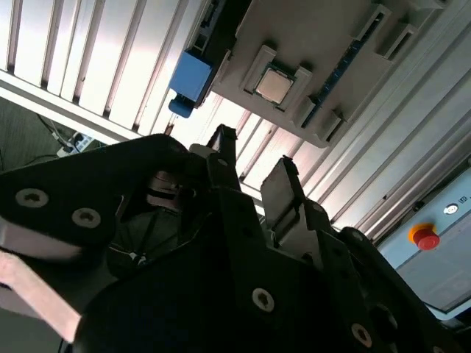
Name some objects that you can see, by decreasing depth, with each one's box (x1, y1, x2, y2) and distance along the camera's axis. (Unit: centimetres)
white power strip: [57, 132, 93, 157], 131.7 cm
red emergency stop button: [408, 224, 440, 251], 38.5 cm
blue plastic block: [169, 99, 193, 118], 19.8 cm
blue plastic block: [169, 52, 212, 101], 19.1 cm

